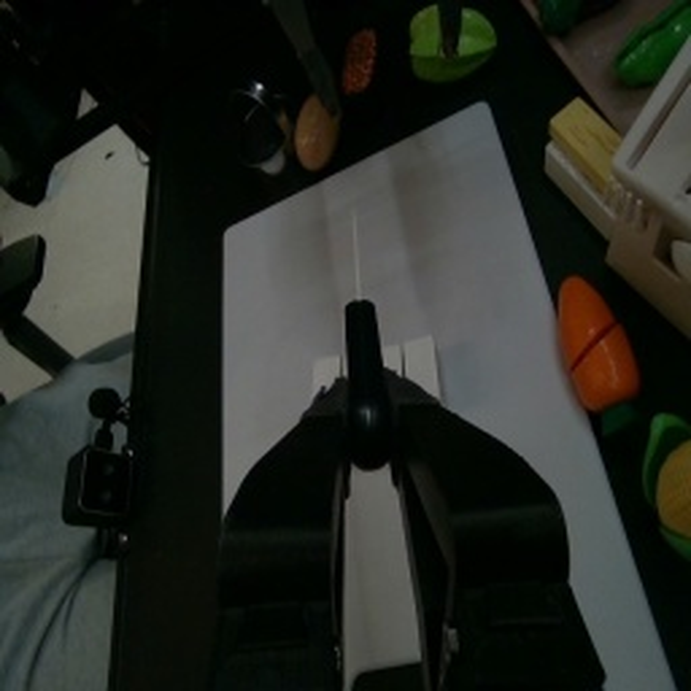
- Which of these is closer to the viewer: the board at (487,300) or point (260,665)? Tell me briefly.
- Going with point (260,665).
- Say how far point (365,444) is from point (236,268). Tell me briefly.
- Looks like 33.2 cm.
- Determine whether point (365,444) or point (614,471) is closer to the camera. Tell me briefly.
- Looks like point (365,444).
- Which sits further from the lens, point (468,182) or point (236,268)? Answer in a sentence.
- Point (236,268) is the more distant one.
- Would you say point (387,171) is behind point (643,435), depth-wise, from the camera's view? Reply YES or NO.
- YES
- How far is it from point (260,665) over to the board at (487,300)? Answer in a sentence.
- That's roughly 27.2 cm.
